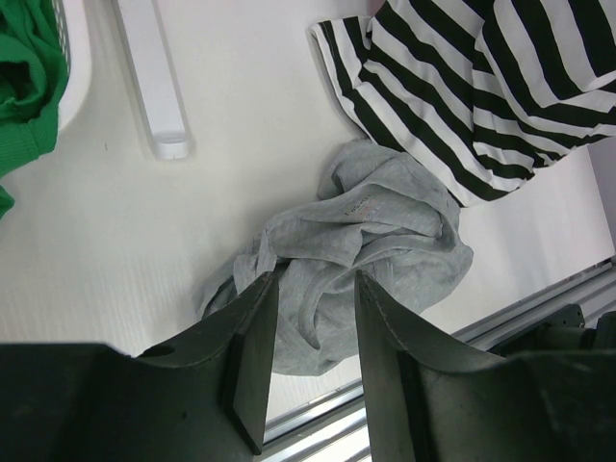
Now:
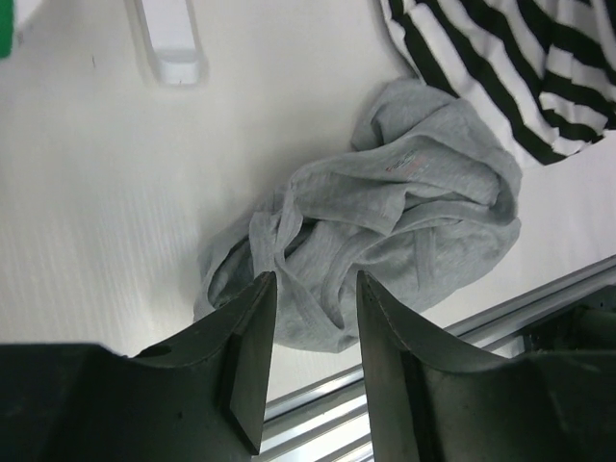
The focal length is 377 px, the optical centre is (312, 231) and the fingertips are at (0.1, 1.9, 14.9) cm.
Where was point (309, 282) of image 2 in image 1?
[287, 311]
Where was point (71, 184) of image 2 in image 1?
[88, 243]
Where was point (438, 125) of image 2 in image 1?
[385, 175]
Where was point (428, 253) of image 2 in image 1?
[387, 280]
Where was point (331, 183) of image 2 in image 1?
[301, 228]
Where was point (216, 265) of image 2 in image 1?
[207, 300]
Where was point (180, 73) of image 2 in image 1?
[173, 150]
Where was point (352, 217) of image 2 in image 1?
[318, 253]
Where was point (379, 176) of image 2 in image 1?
[339, 219]
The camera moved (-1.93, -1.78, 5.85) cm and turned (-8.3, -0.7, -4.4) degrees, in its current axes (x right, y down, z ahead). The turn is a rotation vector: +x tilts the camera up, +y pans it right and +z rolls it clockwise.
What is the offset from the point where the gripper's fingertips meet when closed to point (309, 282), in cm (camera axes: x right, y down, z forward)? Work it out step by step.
Match in image 1: (287, 311)
Lens distortion: small
With the camera's turn undone = (287, 311) rotated by (8.3, 0.7, 4.4) degrees = (288, 253)
Disparity in y = 253 - 282 = -29 px
Pixels from centre = 253 - 231 = 22 px
Depth = (focal length × move down - pixels from centre × move ahead) / disparity = (377 × (-1.78) - 22 × 5.85) / (-29) = (-671.06 - 128.7) / (-29) = -799.76 / (-29) = 27.6 cm
Right of the camera = (x - centre x) × depth / focal length = (309 - 312) × 27.6 / 377 = -0.2 cm
Down from the camera = (y - centre y) × depth / focal length = (282 - 231) × 27.6 / 377 = 3.7 cm
Offset = (right, down, depth) - fingertips = (-0.2, 3.7, 27.6) - (0.1, 1.9, 14.9) = (-0.3, 1.8, 12.7) cm
Would the fingertips close on that exact spot? no
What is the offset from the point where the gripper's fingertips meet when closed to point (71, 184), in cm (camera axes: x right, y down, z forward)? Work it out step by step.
Match in image 1: (88, 243)
Lens distortion: small
With the camera's turn undone = (88, 243) rotated by (8.3, 0.7, 4.4) degrees = (94, 171)
Disparity in x = 94 - 71 = 23 px
Pixels from centre = 94 - 312 = -218 px
Depth = (focal length × move right - pixels from centre × move ahead) / disparity = (377 × (-1.93) - (-218) × 5.85) / 23 = (-727.61 - (-1275.3)) / 23 = 547.69 / 23 = 23.8 cm
Right of the camera ≈ -15.5 cm
Down from the camera ≈ -3.0 cm
Offset = (right, down, depth) - fingertips = (-15.5, -3.0, 23.8) - (0.1, 1.9, 14.9) = (-15.6, -4.9, 8.9) cm
Would the fingertips close on that exact spot? no
